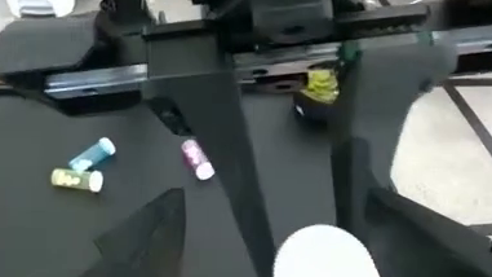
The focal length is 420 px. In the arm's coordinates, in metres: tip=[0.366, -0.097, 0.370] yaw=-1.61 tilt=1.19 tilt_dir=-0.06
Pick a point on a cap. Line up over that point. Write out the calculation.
Cap: at (328, 275)
Going straight down, the gripper lands at: (260, 269)
Offset right in the picture ≈ 0.016 m
Offset up in the picture ≈ -0.013 m
Picture right, in the arm's axes = (cos(yaw), sin(yaw)) = (cos(-1.61), sin(-1.61)) = (-0.039, -0.999)
Picture up, in the arm's axes = (-sin(yaw), cos(yaw)) = (0.999, -0.039)
Move = offset right × picture right + offset up × picture up = 0.016 × (-0.039, -0.999) + (-0.013) × (0.999, -0.039) = (-0.014, -0.015) m
New position = tip + move = (0.366, -0.097) + (-0.014, -0.015) = (0.352, -0.112) m
Distance to move = √((-0.014)² + (-0.015)²) = 0.021 m
Lined up before moving (within 0.02 m)? 0.021 ≥ 0.02, so no
